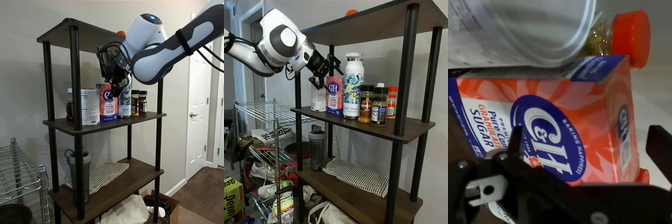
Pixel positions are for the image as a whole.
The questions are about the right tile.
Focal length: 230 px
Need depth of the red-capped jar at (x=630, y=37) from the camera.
Close to 21.2 cm.
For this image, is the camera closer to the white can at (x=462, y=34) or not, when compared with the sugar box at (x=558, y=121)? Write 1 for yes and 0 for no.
1
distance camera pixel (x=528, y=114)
15.8 cm, roughly.
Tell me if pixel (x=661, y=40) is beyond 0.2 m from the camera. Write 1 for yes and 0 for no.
1
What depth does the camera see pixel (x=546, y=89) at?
Estimated at 13.7 cm.
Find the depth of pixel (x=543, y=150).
Depth: 17.0 cm.
